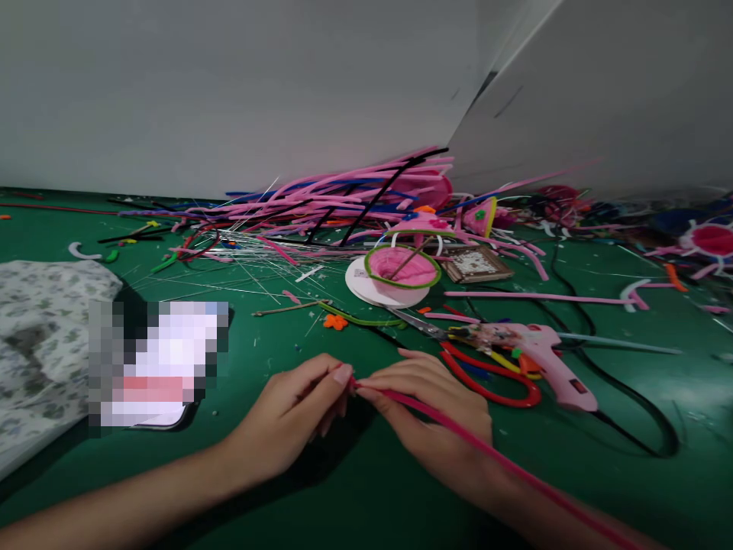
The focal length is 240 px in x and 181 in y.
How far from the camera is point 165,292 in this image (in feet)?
0.876

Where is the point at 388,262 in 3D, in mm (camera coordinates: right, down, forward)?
(28, -25, 363)

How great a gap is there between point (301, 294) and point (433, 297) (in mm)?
186

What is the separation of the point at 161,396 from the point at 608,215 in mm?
957

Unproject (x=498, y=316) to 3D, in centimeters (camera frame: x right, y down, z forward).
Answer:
(17.2, 7.4, 36.7)

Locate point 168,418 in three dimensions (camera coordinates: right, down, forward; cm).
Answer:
(-17.2, 16.7, 17.4)

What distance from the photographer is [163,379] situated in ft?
0.634

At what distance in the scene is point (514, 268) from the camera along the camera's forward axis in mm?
472

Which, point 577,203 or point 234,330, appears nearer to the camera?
point 234,330

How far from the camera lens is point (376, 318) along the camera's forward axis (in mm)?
312

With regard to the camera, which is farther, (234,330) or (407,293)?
(407,293)

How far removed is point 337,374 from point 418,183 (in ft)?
1.483

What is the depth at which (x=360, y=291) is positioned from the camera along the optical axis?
0.336m

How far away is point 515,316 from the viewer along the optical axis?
0.376 meters

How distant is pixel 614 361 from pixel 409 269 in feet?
0.917

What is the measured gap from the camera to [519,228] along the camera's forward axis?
23.39 inches

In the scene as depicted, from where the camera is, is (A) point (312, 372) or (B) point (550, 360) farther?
(B) point (550, 360)

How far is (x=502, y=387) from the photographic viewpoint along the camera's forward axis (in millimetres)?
286

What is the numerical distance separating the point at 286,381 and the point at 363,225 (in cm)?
38.3

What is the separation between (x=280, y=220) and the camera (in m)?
0.405

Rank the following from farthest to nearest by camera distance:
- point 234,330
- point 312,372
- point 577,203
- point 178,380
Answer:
point 577,203, point 234,330, point 178,380, point 312,372

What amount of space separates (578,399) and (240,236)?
19.02 inches

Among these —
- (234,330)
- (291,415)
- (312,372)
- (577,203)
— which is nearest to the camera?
(291,415)
